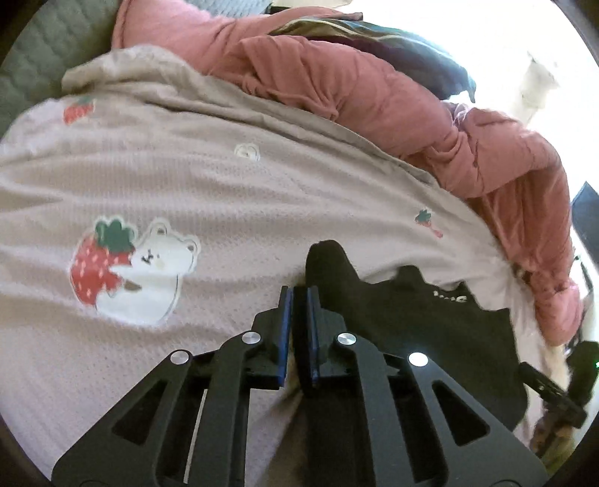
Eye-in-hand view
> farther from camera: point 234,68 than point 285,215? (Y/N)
Y
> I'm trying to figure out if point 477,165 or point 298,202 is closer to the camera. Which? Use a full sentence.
Of point 477,165 and point 298,202, nearest the camera position is point 298,202.
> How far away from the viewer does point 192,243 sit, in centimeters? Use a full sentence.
Measured from the camera, point 192,243 is 15.5 cm away.
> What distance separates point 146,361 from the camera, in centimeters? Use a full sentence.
Point 146,361 lies at roughly 9.5 cm from the camera.
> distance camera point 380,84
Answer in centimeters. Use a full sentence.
The estimated depth of point 380,84 from the camera is 32.3 cm.
